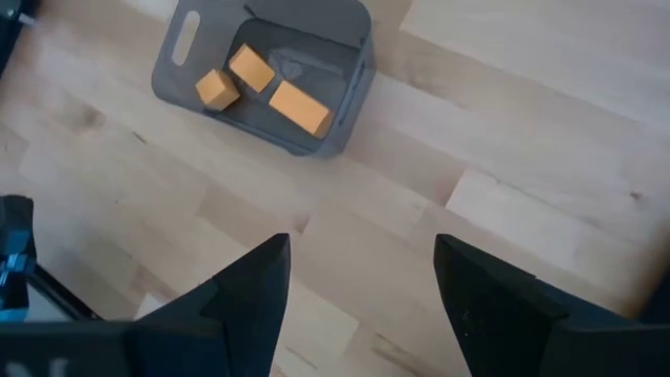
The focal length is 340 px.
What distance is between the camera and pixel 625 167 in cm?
28.1

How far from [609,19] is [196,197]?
1.469 feet

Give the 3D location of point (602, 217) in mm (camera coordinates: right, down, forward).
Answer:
(225, 24, 285)

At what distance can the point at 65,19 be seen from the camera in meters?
0.48

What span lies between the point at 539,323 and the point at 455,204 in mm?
272

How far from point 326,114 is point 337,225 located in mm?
114

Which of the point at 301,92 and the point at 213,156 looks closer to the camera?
the point at 301,92

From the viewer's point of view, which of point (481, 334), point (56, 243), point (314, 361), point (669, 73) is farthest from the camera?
point (56, 243)

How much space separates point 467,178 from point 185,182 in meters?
0.32

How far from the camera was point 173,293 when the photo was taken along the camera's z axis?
1.363 feet

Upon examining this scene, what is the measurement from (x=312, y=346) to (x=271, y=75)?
0.981ft

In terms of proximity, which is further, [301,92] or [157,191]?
[157,191]

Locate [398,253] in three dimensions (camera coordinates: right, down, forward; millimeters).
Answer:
(63, 64, 335)

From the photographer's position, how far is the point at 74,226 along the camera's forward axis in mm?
469

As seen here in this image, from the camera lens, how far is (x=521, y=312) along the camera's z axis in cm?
6.6

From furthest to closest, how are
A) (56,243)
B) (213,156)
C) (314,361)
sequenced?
(56,243) → (213,156) → (314,361)

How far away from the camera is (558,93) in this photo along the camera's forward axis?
0.30 metres

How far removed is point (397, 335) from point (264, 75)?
0.31 meters

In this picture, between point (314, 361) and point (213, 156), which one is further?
point (213, 156)

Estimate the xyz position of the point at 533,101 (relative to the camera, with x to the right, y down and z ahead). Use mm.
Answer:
(179, -78, 305)

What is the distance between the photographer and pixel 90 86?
1.536 feet

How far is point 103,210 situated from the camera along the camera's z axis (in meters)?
0.45

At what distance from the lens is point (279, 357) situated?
1.208 feet
